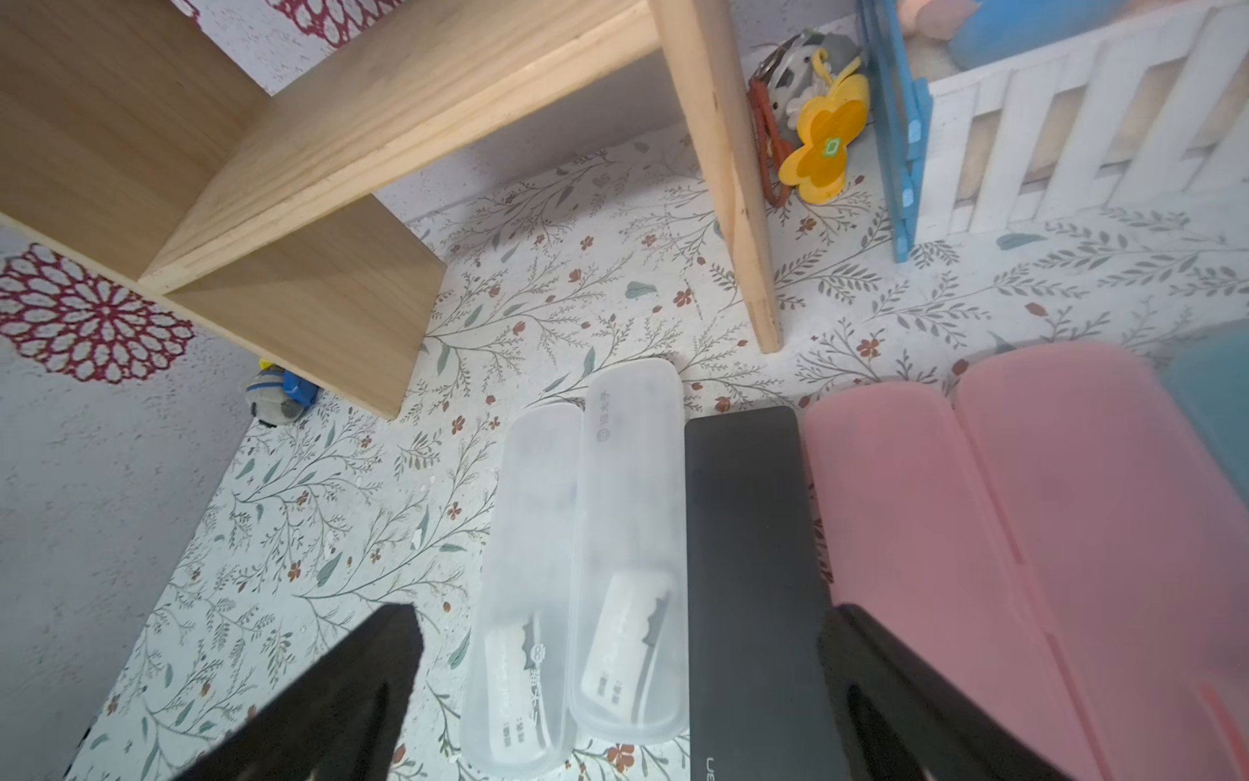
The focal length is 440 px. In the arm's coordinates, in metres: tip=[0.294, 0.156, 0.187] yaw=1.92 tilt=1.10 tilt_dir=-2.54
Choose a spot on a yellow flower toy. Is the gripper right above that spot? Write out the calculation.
Yellow flower toy: at (834, 115)
Spot straight below the gripper: (758, 663)
Error right in the picture ≈ 0.109 m
Error up in the picture ≈ 0.306 m
Picture right, in the arm's axes = (cos(yaw), sin(yaw)) = (cos(1.92), sin(1.92)) = (-0.342, 0.940)
Picture up, in the arm's axes = (-sin(yaw), cos(yaw)) = (-0.940, -0.342)
Move = error right × picture right + error up × picture up = 0.109 × (-0.342, 0.940) + 0.306 × (-0.940, -0.342) = (-0.325, -0.002) m
New position = tip + move = (0.294, 0.156) + (-0.325, -0.002) = (-0.031, 0.154) m
Length of the move = √((-0.325)² + (-0.002)²) = 0.325 m
Lined up (within 0.02 m)? 0.325 ≥ 0.02, so no
